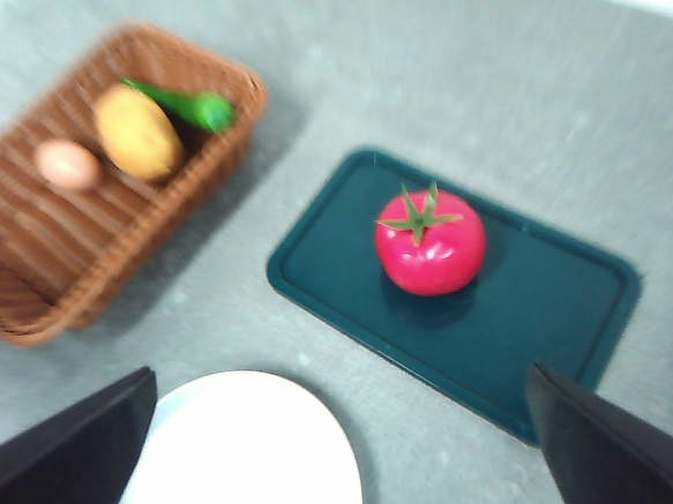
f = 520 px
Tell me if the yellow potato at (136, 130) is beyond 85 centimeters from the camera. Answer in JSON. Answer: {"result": false}
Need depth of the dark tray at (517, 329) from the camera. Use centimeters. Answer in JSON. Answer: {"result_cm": 39.2}
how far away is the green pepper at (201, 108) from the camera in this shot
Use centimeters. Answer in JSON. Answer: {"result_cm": 43.9}
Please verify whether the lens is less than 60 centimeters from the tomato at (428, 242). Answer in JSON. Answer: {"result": true}
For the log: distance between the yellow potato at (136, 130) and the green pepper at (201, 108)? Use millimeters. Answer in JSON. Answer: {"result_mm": 60}
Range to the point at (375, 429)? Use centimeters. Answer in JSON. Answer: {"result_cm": 37.7}
